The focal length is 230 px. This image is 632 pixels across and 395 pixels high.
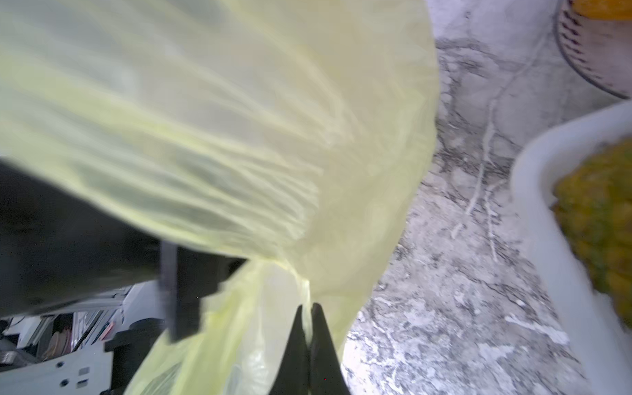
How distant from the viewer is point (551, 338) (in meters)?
0.20

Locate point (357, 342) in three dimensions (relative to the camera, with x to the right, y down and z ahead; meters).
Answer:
(0.049, 0.159, 0.277)

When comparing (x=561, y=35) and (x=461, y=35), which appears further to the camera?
(x=461, y=35)

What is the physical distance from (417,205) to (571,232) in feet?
0.48

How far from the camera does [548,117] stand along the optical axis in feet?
0.79

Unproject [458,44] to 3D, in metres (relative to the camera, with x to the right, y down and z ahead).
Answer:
(0.194, -0.193, 0.309)

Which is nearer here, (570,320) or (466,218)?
(570,320)

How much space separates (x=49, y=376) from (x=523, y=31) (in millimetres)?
635

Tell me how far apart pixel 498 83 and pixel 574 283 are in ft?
0.76

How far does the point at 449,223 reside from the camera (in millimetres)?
260

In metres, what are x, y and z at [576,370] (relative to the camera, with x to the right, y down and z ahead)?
(0.204, 0.127, 0.191)

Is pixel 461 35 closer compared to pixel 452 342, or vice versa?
pixel 452 342

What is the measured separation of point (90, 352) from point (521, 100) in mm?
557

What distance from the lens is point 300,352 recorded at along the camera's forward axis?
2.77 inches

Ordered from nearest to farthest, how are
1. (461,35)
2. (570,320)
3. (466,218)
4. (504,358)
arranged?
(570,320)
(504,358)
(466,218)
(461,35)

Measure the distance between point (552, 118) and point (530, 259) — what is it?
0.14 metres

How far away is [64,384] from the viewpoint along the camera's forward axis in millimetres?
244

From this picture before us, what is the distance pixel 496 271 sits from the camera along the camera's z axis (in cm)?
23.0

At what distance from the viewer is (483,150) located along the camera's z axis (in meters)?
0.26

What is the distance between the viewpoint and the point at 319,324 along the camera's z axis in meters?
0.08

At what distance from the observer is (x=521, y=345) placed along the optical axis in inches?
8.23

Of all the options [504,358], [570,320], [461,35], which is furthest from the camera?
[461,35]
